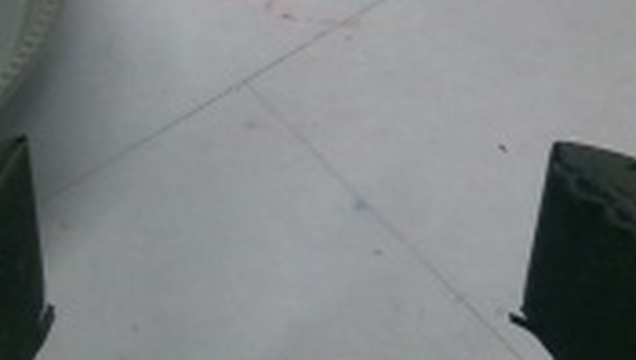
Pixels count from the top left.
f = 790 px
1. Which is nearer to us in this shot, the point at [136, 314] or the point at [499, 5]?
The point at [136, 314]
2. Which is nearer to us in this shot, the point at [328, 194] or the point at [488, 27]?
The point at [328, 194]
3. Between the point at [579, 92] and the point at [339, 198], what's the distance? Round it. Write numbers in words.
Six centimetres
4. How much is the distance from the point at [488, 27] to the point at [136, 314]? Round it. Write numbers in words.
Eleven centimetres
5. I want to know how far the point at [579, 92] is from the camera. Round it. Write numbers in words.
Nineteen centimetres
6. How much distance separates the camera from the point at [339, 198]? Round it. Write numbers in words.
Seventeen centimetres
